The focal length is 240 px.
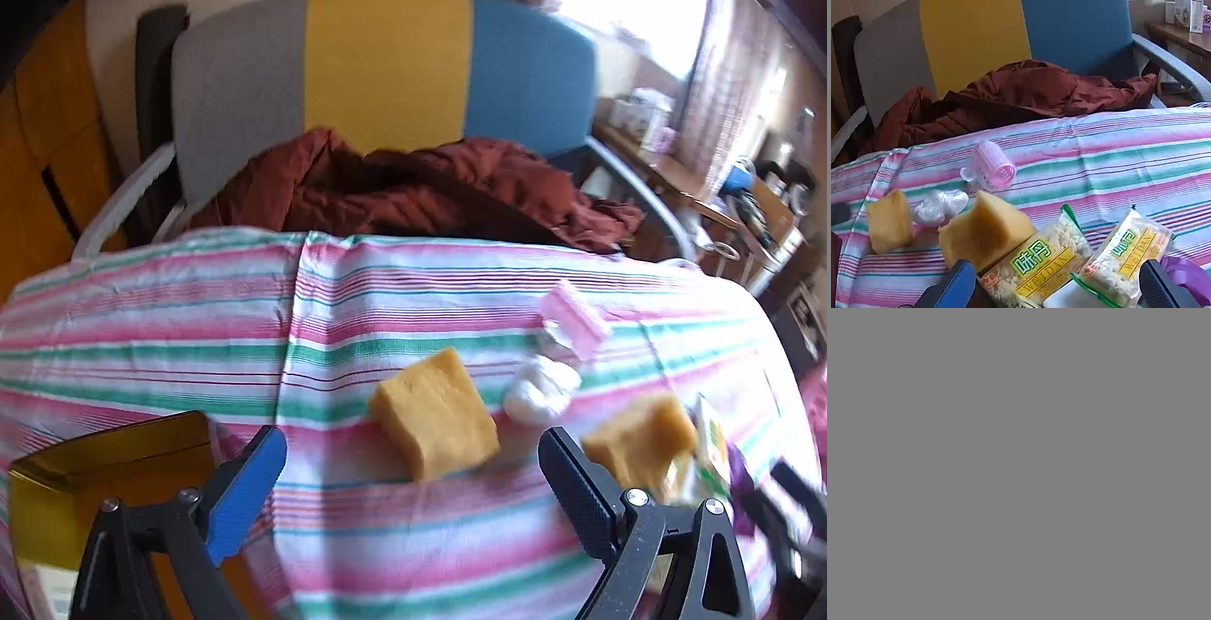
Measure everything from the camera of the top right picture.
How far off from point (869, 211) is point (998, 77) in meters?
0.37

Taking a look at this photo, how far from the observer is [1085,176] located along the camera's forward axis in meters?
0.28

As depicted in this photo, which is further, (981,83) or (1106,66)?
(1106,66)

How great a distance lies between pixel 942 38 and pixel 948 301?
0.91 metres

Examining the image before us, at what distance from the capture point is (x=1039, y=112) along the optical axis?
434 mm

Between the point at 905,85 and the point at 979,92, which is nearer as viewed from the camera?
the point at 979,92

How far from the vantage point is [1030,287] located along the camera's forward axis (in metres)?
0.17

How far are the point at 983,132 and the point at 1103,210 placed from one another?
248 mm

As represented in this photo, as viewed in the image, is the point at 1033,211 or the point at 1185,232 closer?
the point at 1185,232

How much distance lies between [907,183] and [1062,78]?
352mm

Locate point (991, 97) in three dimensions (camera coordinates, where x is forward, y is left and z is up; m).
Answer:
(0.498, 0.063, 0.119)

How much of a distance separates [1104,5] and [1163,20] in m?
0.49

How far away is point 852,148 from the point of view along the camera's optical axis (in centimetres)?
87.1

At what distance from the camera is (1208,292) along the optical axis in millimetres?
117

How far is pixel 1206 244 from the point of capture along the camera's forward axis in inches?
6.83

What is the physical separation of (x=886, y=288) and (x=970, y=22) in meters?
0.83

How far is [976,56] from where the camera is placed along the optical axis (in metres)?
0.82

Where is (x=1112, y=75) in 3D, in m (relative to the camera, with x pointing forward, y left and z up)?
(0.821, -0.323, 0.300)

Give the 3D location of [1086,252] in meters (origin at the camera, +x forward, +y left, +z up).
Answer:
(0.188, -0.055, -0.083)

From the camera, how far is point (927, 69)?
0.85 metres

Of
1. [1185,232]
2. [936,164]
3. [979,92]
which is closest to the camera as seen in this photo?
[1185,232]

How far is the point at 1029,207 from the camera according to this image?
0.27 m

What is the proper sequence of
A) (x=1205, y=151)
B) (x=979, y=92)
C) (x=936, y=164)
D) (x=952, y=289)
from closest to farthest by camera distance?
(x=952, y=289) < (x=1205, y=151) < (x=936, y=164) < (x=979, y=92)
